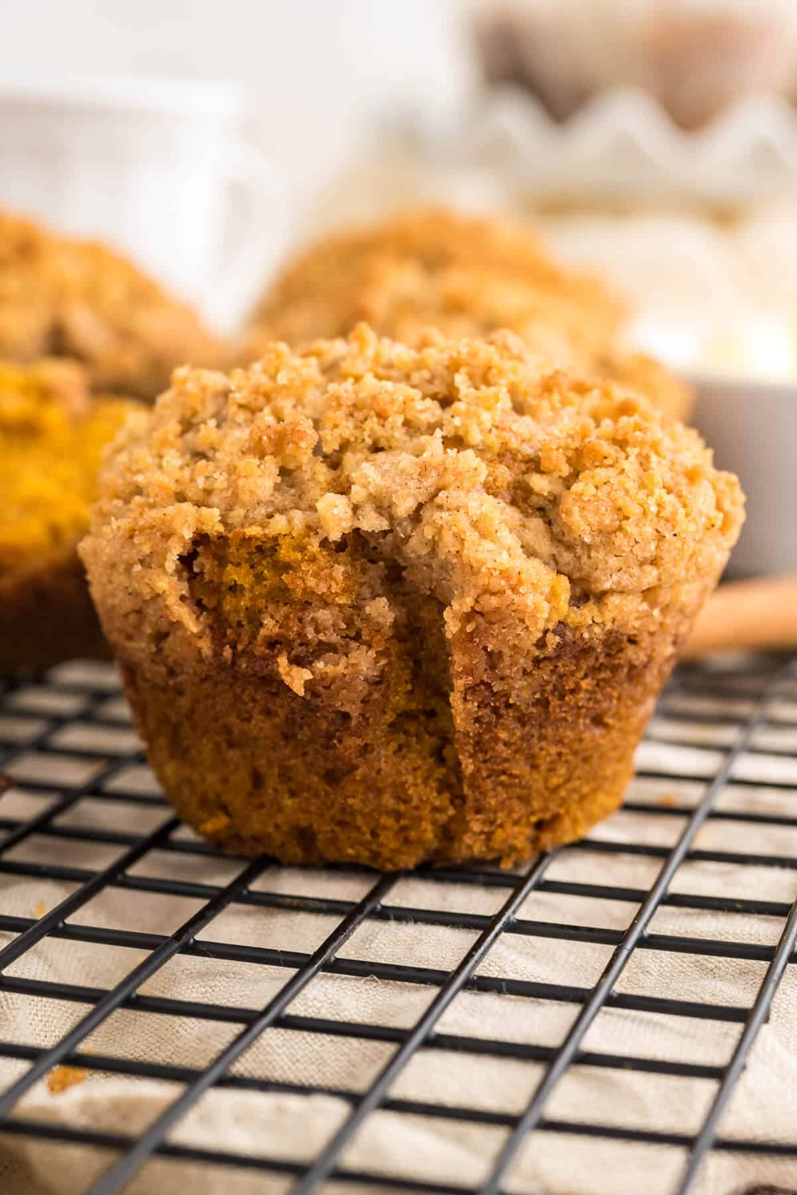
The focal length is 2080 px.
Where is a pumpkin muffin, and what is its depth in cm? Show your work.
Position in the image: (402, 593)
Endpoints: (105, 627), (726, 555)
Span in pixels = √((726 − 105)² + (627 − 555)²) = 625 px
True span ≈ 7.2 cm
Depth = focal length × true span / span in pixels = 2080 × 7.2 / 625 = 24.0 cm
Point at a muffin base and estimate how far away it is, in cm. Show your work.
Position in the image: (404, 748)
Endpoints: (155, 767), (638, 734)
Span in pixels = √((638 − 155)² + (767 − 734)²) = 484 px
True span ≈ 5.8 cm
Depth = focal length × true span / span in pixels = 2080 × 5.8 / 484 = 24.9 cm
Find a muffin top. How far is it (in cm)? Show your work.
Position in the image: (416, 488)
Endpoints: (105, 469), (741, 502)
Span in pixels = √((741 − 105)² + (502 − 469)²) = 637 px
True span ≈ 7.3 cm
Depth = focal length × true span / span in pixels = 2080 × 7.3 / 637 = 23.8 cm
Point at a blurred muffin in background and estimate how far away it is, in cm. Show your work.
Position in the image: (457, 299)
Endpoints: (288, 270), (686, 388)
Span in pixels = √((686 − 288)² + (388 − 270)²) = 415 px
True span ≈ 7.2 cm
Depth = focal length × true span / span in pixels = 2080 × 7.2 / 415 = 36.1 cm
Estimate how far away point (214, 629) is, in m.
0.240
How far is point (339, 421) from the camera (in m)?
0.240
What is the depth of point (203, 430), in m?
0.245
